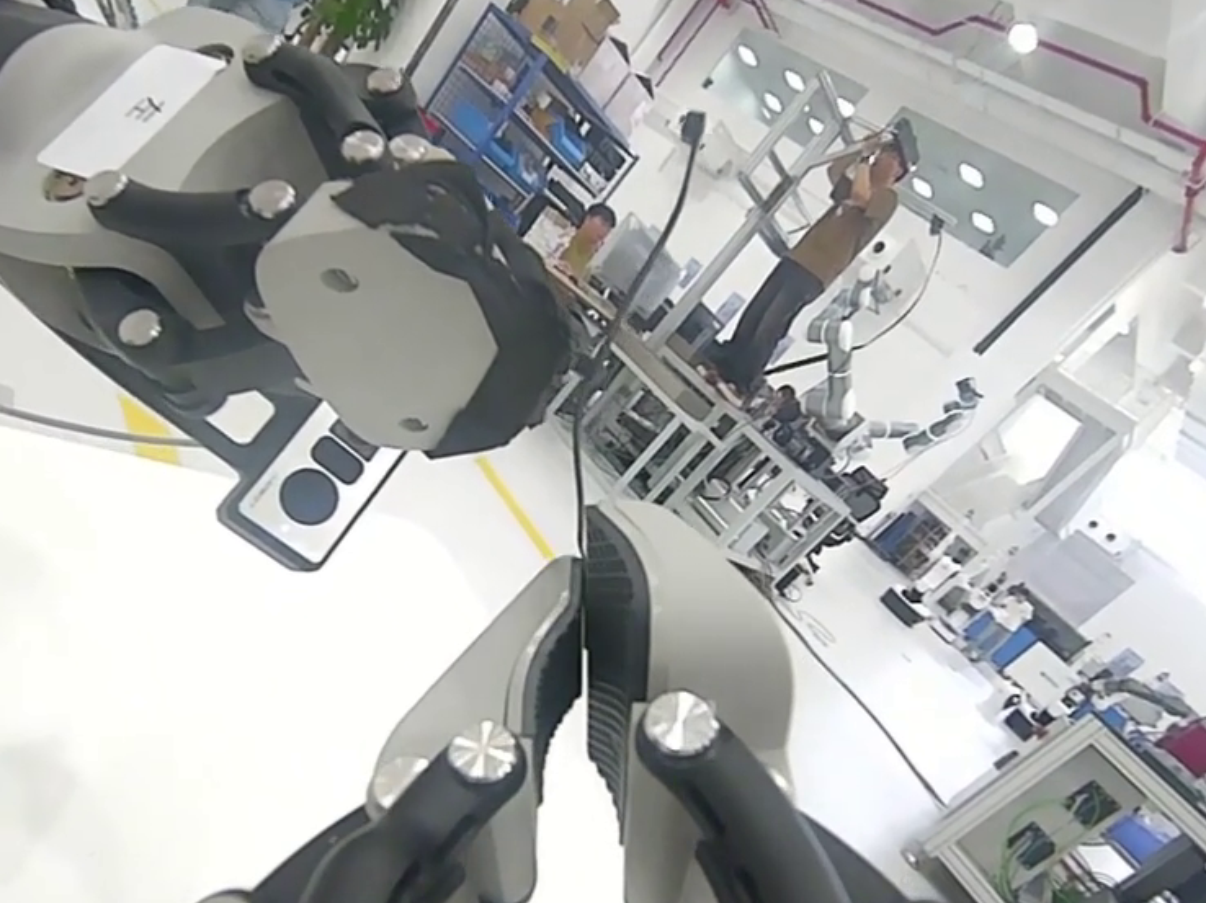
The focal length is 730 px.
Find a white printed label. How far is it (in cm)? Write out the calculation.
Pixel: (157, 87)
Endpoints: (67, 172), (194, 52)
Size in the image = √((194 − 67)² + (172 − 52)²) = 175 px
Real size ≈ 3.7 cm
Distance = focal length × real size / size in the image = 730 × 3.7 / 175 = 15.4 cm
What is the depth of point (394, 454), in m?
0.249
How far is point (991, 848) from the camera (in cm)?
292.6
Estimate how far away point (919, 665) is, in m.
5.525
